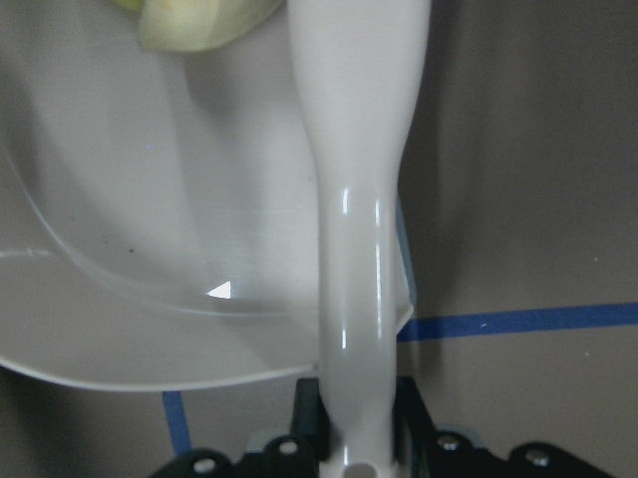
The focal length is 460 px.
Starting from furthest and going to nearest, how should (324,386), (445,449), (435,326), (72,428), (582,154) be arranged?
(72,428)
(435,326)
(582,154)
(324,386)
(445,449)

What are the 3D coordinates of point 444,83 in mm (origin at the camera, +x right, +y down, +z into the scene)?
(46, -59, 176)

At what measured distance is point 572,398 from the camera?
0.198 metres

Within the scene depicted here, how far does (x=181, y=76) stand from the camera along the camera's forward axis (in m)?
0.184

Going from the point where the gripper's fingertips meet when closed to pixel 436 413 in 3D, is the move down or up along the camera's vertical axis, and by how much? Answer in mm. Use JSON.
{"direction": "down", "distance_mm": 20}

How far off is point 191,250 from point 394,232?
102 mm

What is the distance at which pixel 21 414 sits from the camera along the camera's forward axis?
231mm

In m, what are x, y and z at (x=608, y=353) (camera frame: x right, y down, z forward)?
(0.119, 0.049, 0.192)

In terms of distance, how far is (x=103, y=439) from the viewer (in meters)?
0.229

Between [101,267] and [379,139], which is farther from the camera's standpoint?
[101,267]

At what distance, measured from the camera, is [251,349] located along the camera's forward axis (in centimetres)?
18.9

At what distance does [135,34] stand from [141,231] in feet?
0.264

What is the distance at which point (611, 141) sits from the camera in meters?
0.175

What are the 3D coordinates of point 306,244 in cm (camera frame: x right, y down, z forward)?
(-0.8, 0.4, 19.3)

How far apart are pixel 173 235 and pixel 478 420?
15.7 cm

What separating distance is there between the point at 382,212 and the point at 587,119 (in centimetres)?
10.1

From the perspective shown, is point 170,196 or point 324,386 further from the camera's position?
point 170,196

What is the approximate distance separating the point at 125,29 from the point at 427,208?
0.140m

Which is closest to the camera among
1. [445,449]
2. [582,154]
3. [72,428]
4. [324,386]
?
[445,449]

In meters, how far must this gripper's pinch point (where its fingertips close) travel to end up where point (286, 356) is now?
0.037

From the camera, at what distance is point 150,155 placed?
7.60 inches

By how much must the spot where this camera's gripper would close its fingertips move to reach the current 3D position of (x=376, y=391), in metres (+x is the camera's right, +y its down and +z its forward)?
(0.004, -0.015, -0.026)

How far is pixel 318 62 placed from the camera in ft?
0.405

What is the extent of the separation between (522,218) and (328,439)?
0.114m

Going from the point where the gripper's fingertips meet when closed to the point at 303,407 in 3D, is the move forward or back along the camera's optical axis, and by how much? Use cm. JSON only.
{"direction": "back", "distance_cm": 2.4}

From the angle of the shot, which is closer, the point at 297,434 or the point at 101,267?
the point at 297,434

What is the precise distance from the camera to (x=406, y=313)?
0.192 metres
